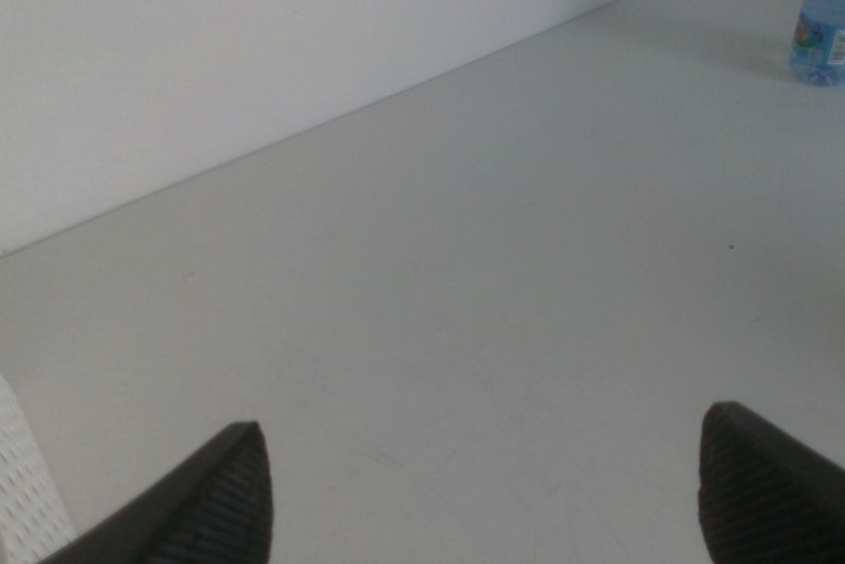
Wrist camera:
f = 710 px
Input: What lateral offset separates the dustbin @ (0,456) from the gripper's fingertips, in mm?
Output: To line the gripper up with the dustbin @ (0,456), it needs to move 255 mm left.
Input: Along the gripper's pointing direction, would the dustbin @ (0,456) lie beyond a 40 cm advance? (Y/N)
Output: N
